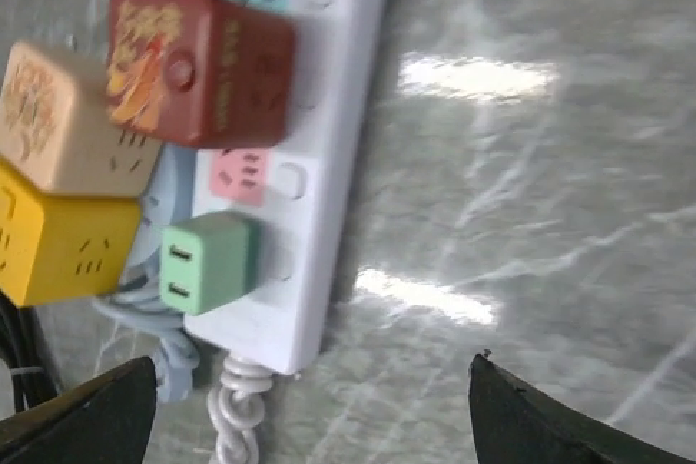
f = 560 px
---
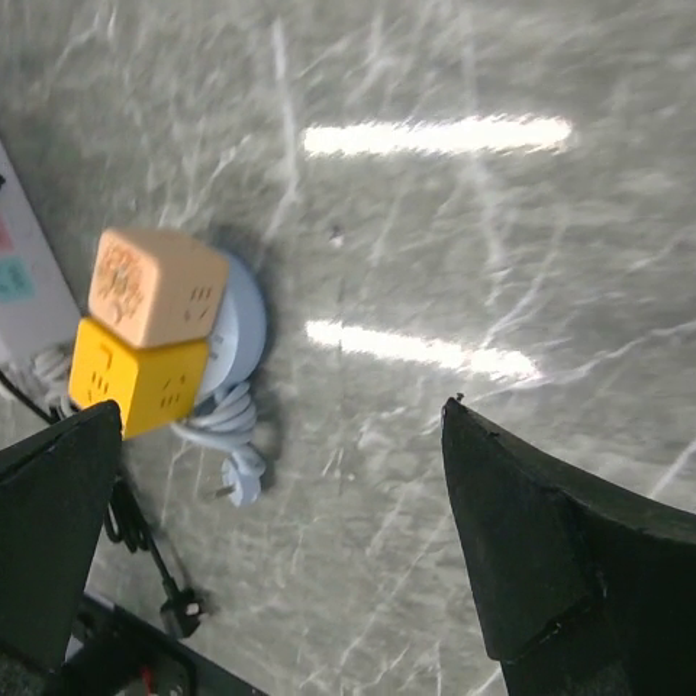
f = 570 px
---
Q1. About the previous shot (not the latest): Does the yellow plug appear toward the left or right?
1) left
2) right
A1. 1

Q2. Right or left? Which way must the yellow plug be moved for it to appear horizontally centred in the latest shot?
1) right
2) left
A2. 1

